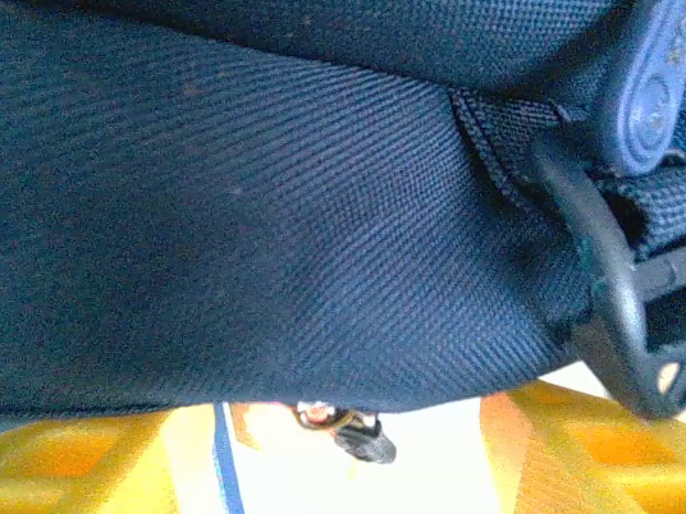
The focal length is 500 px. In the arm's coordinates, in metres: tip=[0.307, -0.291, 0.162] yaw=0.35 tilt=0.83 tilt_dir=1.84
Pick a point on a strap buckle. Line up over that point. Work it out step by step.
Strap buckle: pixel (644, 303)
Going straight down, the gripper lands at: (346, 395)
Offset right in the picture ≈ 0.033 m
Offset up in the picture ≈ 0.010 m
Picture right, in the arm's axes = (cos(yaw), sin(yaw)) = (cos(0.35), sin(0.35)) = (0.939, 0.343)
Picture up, in the arm's axes = (-sin(yaw), cos(yaw)) = (-0.343, 0.939)
Move = offset right · picture right + offset up · picture up = 0.033 · (0.939, 0.343) + 0.010 · (-0.343, 0.939) = (0.028, 0.021) m
New position = tip + move = (0.307, -0.291) + (0.028, 0.021) = (0.335, -0.270) m
Distance to move = √(0.028² + 0.021²) = 0.035 m
Lined up before moving (within 0.02 m)? 0.035 ≥ 0.02, so no
